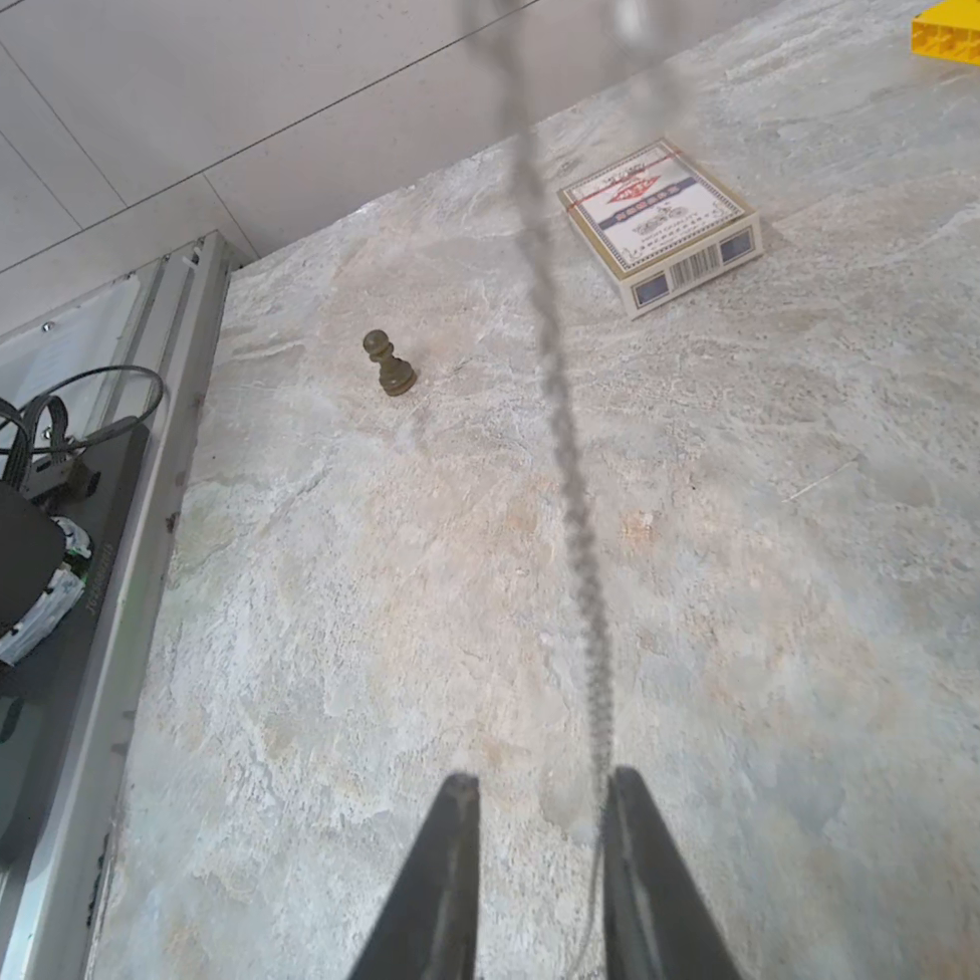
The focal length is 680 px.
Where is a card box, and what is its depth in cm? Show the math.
Position in the image: (662, 225)
Edge pixels: (596, 255), (727, 189)
Apparent size = √((727 - 596)² + (255 - 189)²) = 147 px
True size ≈ 6.3 cm
Distance from the camera = focal length × true size / apparent size = 680 × 6.3 / 147 = 29.1 cm
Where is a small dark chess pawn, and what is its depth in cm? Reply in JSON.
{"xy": [386, 362], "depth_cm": 30.4}
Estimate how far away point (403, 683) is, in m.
0.21
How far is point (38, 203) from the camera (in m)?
0.49
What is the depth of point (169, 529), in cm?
30.5
